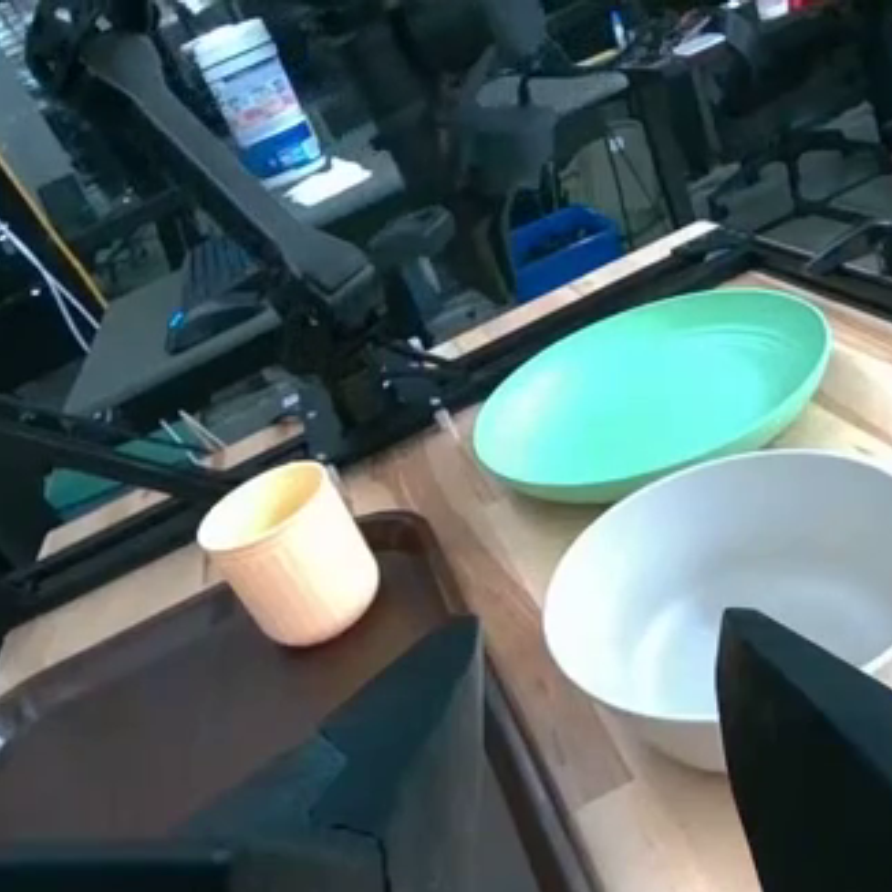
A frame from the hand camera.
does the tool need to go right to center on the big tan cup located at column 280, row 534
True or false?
False.

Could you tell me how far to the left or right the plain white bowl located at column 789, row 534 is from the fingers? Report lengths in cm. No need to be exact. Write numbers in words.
Twelve centimetres right.

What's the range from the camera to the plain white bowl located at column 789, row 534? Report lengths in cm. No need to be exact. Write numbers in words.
Forty-four centimetres.

